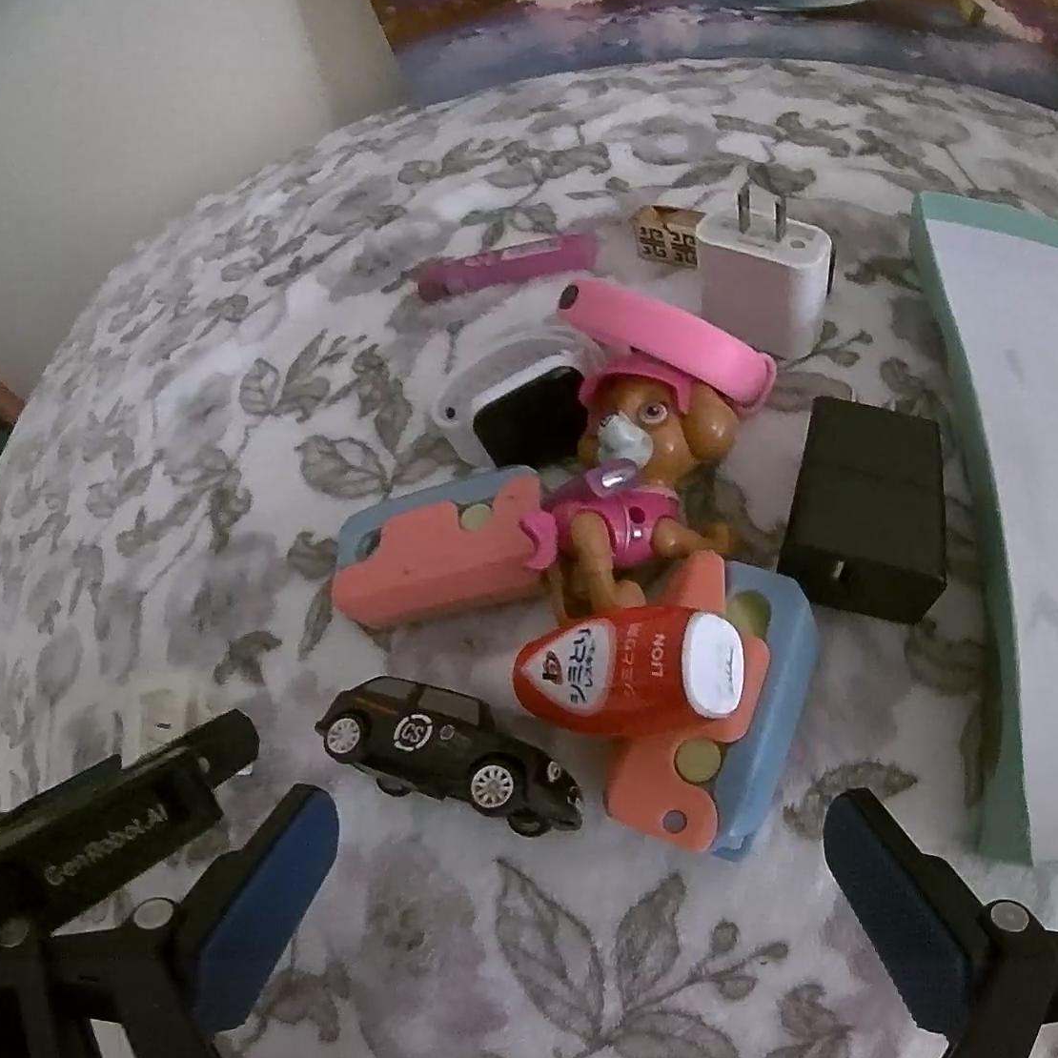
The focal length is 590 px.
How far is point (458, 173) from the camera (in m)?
0.276
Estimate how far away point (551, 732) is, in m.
0.160
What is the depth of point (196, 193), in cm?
46.3
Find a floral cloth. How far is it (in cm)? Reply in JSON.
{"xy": [600, 1006], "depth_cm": 13.2}
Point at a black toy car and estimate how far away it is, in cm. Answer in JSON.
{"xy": [414, 735], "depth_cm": 13.9}
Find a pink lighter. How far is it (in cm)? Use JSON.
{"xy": [541, 257], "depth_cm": 21.4}
